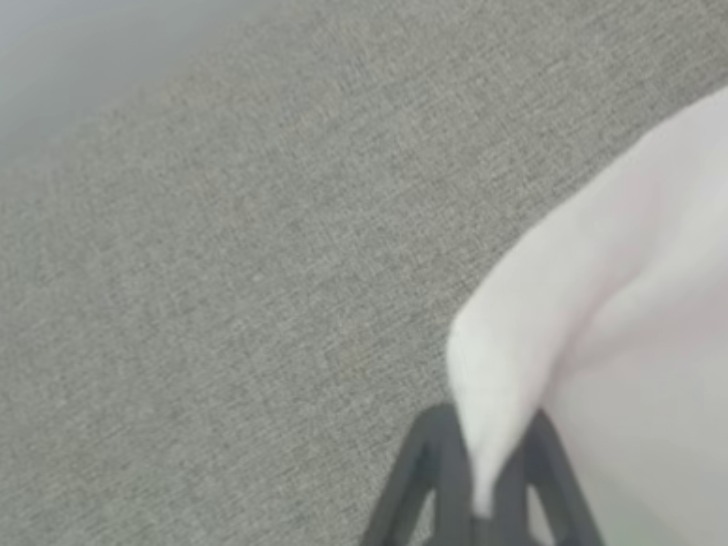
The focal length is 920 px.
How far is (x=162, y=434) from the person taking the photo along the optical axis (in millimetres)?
247

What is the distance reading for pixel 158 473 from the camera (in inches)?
9.53

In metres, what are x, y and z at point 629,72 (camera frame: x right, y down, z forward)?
(0.069, -0.053, 0.238)

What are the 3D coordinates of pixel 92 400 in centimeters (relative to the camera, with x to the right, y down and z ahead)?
(-7.4, 3.6, 26.3)

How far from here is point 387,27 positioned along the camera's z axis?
285 millimetres

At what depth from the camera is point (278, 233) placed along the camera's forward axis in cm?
26.3

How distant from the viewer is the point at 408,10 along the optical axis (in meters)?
0.284

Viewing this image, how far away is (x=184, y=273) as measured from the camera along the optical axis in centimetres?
27.1

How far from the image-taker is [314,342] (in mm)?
240

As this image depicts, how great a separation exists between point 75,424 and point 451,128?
0.130 metres

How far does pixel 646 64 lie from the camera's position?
237 millimetres

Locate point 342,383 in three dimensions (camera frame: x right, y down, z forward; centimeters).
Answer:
(-0.6, 2.8, 23.1)

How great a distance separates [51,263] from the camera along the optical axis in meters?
0.296
